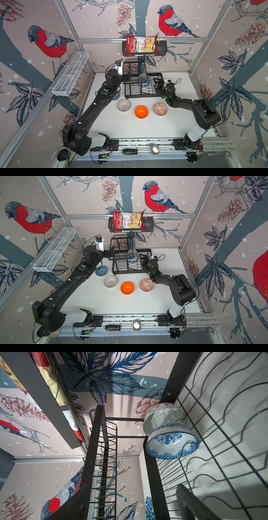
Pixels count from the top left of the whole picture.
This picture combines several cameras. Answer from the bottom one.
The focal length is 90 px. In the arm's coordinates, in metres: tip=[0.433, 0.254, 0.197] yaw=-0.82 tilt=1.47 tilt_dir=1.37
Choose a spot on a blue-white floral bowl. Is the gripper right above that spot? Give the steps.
Blue-white floral bowl: at (171, 445)
Where the gripper would land: (257, 486)
Gap right in the picture ≈ -0.129 m
Gap up in the picture ≈ 0.102 m
Picture right, in the arm's axes = (cos(yaw), sin(yaw)) = (cos(-0.82), sin(-0.82)) = (0.682, -0.731)
Picture up, in the arm's axes = (-sin(yaw), cos(yaw)) = (0.731, 0.682)
Move = gap right × picture right + gap up × picture up = -0.129 × (0.682, -0.731) + 0.102 × (0.731, 0.682) = (-0.013, 0.164) m
Target = tip + move = (0.433, 0.254) + (-0.013, 0.164) = (0.420, 0.418) m
Distance to move = √((-0.013)² + 0.164²) = 0.165 m
Lined up (within 0.02 m)? 0.165 ≥ 0.02, so no
